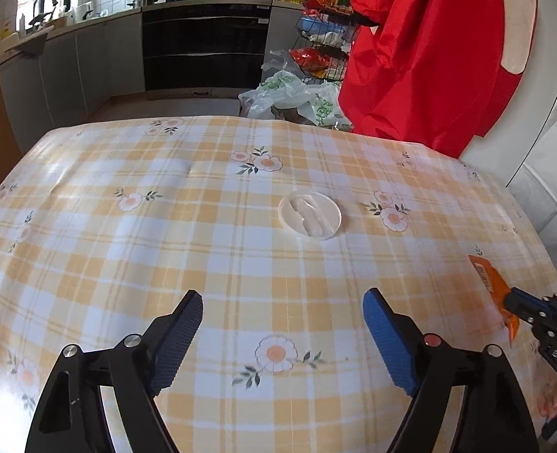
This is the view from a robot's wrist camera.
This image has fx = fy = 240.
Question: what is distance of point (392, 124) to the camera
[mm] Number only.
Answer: 420

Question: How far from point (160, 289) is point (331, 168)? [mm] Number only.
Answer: 262

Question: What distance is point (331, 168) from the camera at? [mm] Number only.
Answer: 327

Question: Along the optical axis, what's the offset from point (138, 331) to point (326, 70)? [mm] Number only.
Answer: 835

